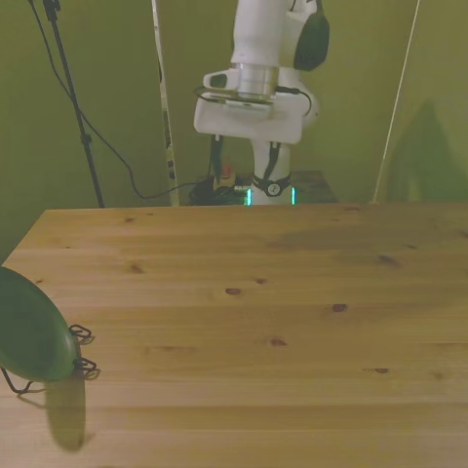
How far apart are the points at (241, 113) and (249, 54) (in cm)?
10.0
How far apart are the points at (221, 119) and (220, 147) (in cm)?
5.3
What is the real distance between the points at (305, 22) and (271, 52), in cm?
11.1
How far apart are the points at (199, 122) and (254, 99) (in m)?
0.11
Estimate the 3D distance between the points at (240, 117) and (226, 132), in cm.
3.6
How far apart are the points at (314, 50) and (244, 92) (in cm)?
15.9
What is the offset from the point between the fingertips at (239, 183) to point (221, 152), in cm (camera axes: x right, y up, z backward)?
-3.5, 5.6, 2.8
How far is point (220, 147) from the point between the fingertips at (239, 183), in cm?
8.1
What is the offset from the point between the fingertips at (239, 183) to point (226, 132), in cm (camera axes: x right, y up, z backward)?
-2.7, 8.9, 5.0
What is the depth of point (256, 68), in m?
0.64
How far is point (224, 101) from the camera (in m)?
0.69
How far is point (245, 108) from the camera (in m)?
0.69
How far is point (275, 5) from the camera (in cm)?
60.3
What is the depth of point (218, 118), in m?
0.70
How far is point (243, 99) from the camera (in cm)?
67.1
